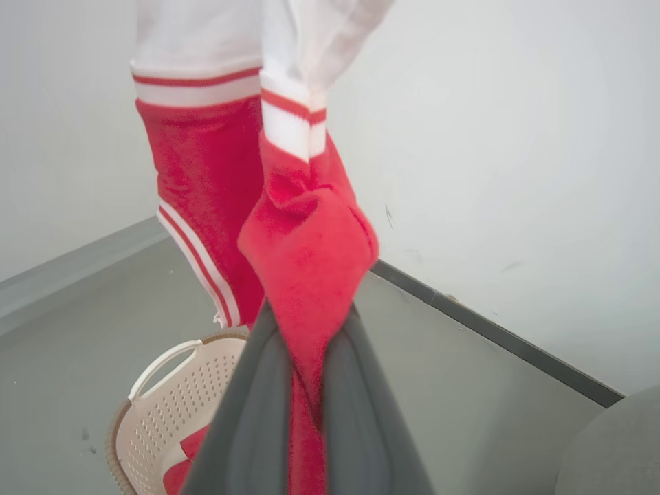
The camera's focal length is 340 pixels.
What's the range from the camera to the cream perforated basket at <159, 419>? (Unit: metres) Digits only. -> 0.478
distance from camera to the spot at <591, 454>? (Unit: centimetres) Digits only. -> 43.2
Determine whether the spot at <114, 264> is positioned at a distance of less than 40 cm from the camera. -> Nope.
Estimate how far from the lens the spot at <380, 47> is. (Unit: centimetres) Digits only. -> 65.2
